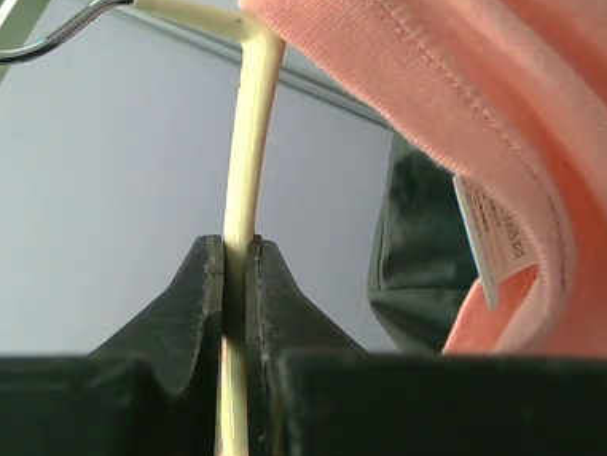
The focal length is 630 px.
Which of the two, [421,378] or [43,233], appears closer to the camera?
[421,378]

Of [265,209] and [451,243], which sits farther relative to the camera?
[265,209]

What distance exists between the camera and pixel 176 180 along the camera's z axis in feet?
3.018

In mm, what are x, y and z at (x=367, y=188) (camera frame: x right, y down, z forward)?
(97, -62, 981)

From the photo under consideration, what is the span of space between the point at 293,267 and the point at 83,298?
0.996 feet

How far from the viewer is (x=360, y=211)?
3.190ft

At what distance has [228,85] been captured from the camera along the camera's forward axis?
968mm

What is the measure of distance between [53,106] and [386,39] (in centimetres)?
87.5

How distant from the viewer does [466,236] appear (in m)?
0.355

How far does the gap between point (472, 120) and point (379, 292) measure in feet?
0.773

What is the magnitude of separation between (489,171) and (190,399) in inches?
3.88

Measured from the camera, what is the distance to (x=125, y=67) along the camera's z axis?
3.071 feet

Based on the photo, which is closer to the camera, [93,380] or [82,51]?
[93,380]

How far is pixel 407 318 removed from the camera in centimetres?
36.5

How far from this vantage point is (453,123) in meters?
0.137

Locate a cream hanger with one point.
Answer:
[254, 129]

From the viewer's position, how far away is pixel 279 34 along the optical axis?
12.9 cm

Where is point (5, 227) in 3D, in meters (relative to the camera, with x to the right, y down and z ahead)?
(-0.419, 0.000, 0.848)
